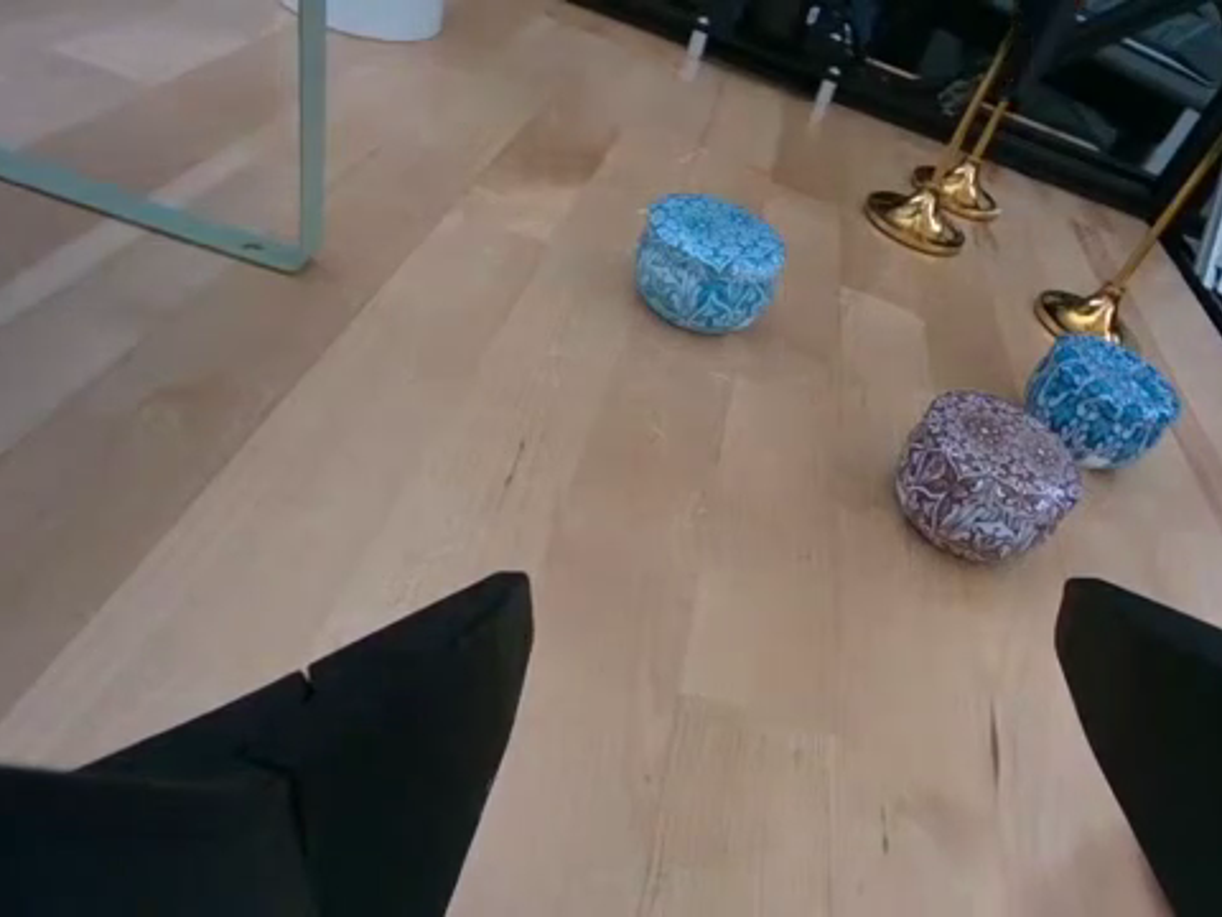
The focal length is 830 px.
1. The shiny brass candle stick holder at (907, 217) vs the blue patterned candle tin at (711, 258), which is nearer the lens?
the blue patterned candle tin
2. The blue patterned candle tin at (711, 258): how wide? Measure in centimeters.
6.0 cm
